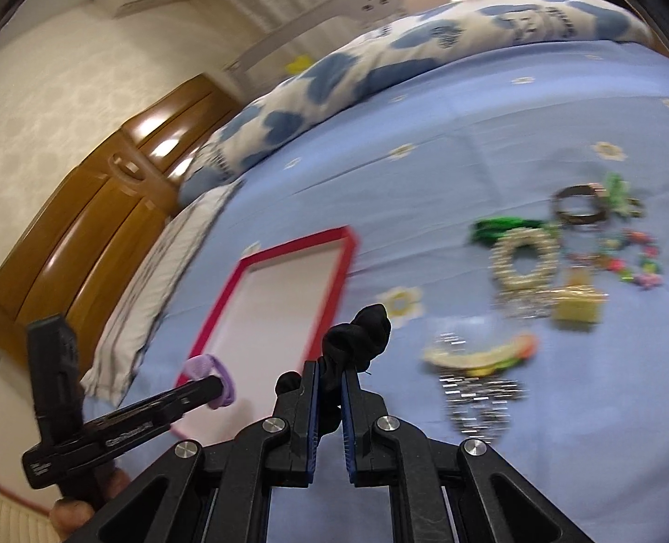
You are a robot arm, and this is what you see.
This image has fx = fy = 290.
[INFO] more distant: point <253, 248> or point <362, 68>: point <362, 68>
[INFO] point <507, 397> to point <282, 169> dist (cm): 72.0
[INFO] spatial distance point <193, 158> to point <253, 248> (cm): 92.8
[INFO] line length point <215, 147> to point <362, 68> (cm): 61.6
[INFO] d_depth(point <193, 158>, point <215, 147>) (cm): 16.9
